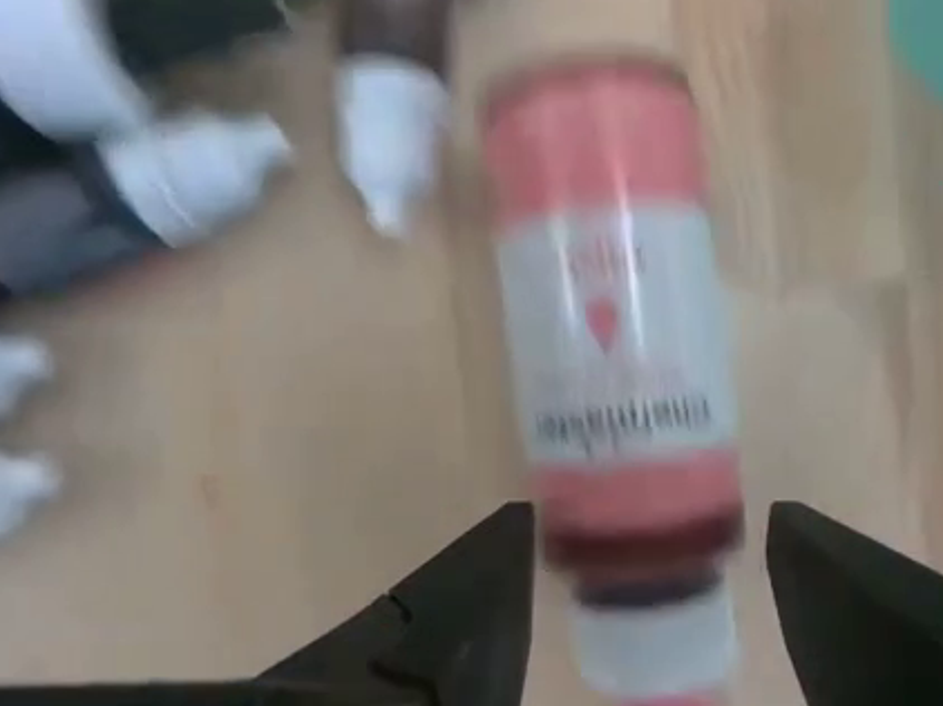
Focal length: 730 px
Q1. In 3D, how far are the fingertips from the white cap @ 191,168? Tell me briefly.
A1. 0.091 m.

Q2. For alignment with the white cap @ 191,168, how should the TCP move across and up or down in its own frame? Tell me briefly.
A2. Shift 0.072 m to the left and 0.050 m up.

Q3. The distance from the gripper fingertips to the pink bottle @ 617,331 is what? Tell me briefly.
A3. Roughly 0.030 m.

